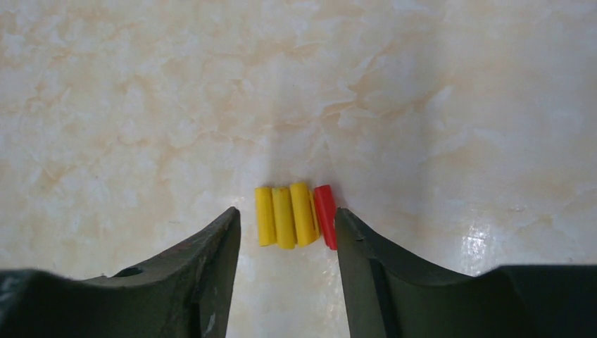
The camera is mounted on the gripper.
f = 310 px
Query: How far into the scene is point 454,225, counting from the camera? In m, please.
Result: 0.17 metres
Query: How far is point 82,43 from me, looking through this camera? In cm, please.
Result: 30 centimetres
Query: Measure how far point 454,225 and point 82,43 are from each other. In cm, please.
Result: 37 centimetres
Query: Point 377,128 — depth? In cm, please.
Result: 19 centimetres
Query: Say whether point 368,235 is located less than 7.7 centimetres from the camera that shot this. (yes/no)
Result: no
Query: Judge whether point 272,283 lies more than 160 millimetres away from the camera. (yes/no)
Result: yes
